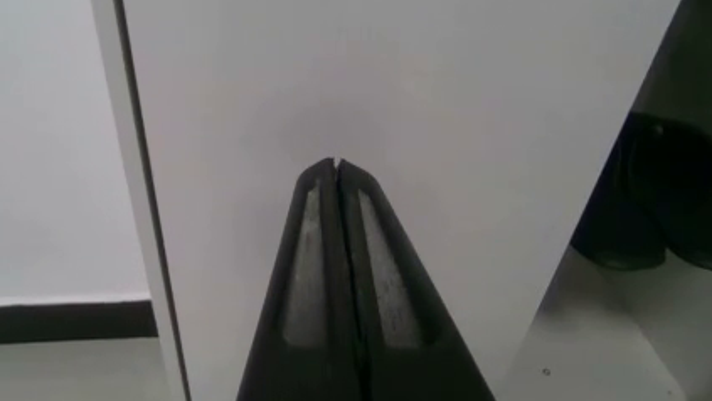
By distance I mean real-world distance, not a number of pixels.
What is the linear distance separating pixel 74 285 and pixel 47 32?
0.32m

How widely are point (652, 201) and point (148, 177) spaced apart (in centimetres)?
39.7

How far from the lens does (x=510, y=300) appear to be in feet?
1.18

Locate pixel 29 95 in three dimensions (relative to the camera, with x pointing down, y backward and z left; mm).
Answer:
(-100, -488, 308)

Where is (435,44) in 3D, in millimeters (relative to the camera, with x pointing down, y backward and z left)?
(-64, -233, -32)

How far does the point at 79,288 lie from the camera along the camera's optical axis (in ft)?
2.12

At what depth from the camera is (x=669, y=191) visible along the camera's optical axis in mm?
473

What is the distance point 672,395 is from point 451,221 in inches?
16.93

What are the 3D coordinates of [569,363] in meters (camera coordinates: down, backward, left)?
(0.170, -0.605, -0.221)

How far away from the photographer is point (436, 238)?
308 mm

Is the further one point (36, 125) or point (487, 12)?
point (36, 125)

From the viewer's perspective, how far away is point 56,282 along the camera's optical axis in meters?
0.63

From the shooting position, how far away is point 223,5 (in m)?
0.20

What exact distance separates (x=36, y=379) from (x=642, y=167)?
0.71 meters

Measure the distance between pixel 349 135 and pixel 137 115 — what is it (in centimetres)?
9.3

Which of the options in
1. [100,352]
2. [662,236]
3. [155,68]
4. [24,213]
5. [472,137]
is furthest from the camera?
[100,352]

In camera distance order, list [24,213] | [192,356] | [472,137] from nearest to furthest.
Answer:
[472,137], [192,356], [24,213]

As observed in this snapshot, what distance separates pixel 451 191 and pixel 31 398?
61.8 centimetres

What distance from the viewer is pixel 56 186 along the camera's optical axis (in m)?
0.55

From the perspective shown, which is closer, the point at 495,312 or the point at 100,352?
the point at 495,312

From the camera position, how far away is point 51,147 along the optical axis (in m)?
0.53

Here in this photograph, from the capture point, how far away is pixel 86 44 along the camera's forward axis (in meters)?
0.47

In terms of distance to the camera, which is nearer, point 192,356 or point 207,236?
point 207,236
